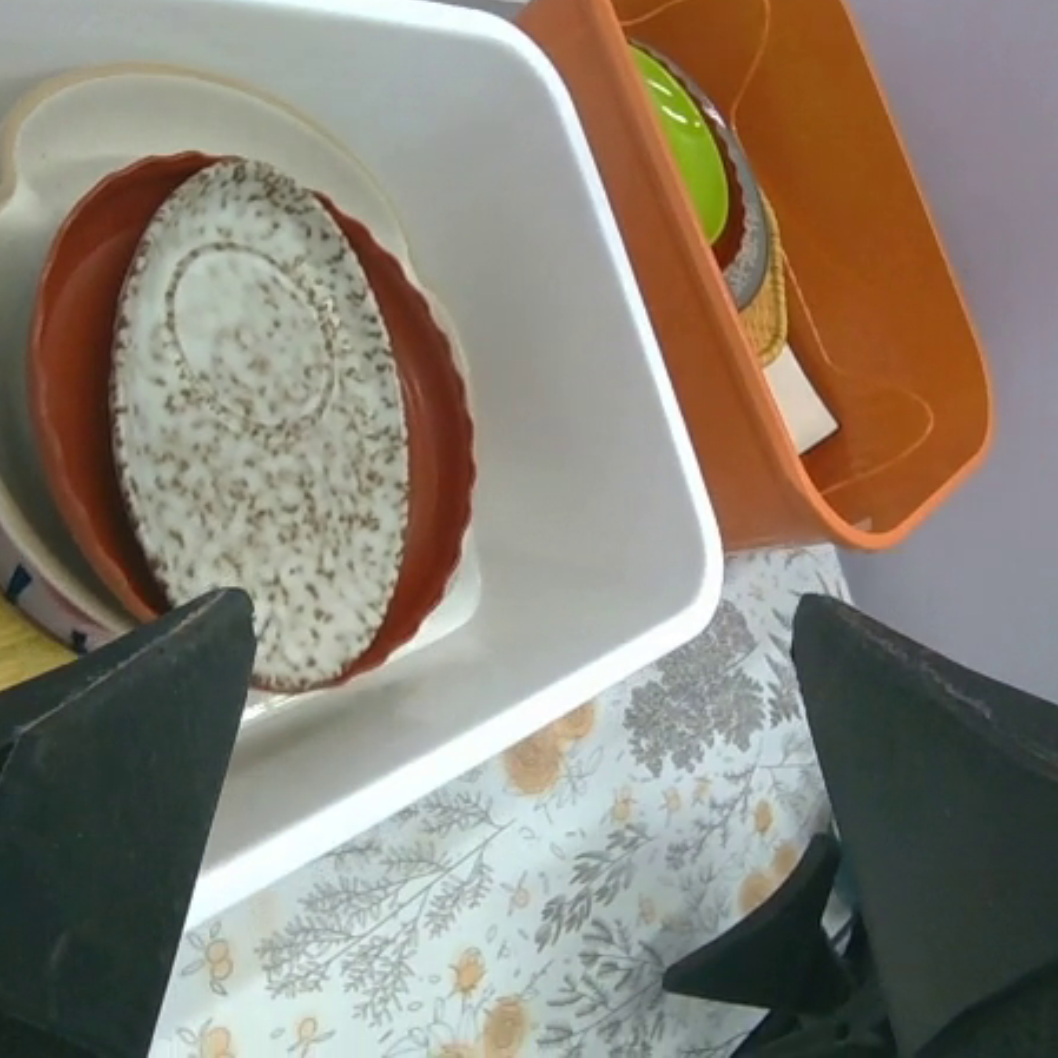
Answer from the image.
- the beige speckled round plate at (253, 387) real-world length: 169 mm
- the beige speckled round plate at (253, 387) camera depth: 302 mm
